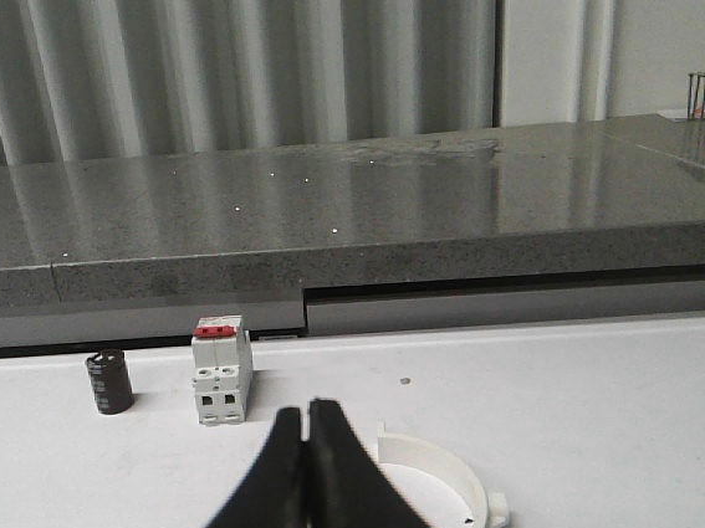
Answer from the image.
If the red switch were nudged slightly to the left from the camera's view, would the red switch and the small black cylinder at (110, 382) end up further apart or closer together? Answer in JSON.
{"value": "closer together"}
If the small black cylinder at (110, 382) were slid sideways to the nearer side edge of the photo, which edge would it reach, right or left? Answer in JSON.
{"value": "left"}
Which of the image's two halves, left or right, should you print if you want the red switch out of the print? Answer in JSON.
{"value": "right"}
